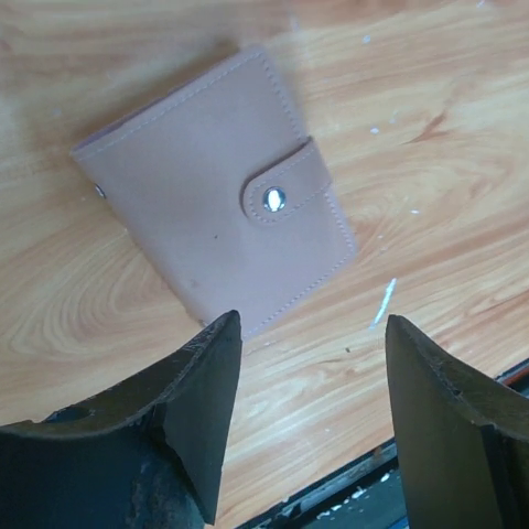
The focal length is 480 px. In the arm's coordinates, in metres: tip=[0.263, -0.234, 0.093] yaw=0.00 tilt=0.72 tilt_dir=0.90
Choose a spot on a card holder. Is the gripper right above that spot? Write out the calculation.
Card holder: pixel (206, 170)
Where the gripper would land: (241, 263)
Error right in the image ≈ -0.013 m
Error up in the image ≈ 0.040 m
Image right, in the arm's axes = (cos(yaw), sin(yaw)) = (cos(0.00), sin(0.00)) = (1.000, 0.000)
Image up, in the arm's axes = (-sin(yaw), cos(yaw)) = (0.000, 1.000)
Move = error right × image right + error up × image up = -0.013 × (1.000, 0.000) + 0.040 × (0.000, 1.000) = (-0.013, 0.040) m
Goal = tip + move = (0.263, -0.234) + (-0.013, 0.040) = (0.250, -0.194) m
Distance to move = √((-0.013)² + 0.040²) = 0.042 m
Lined up (within 0.02 m)? 0.042 ≥ 0.02, so no
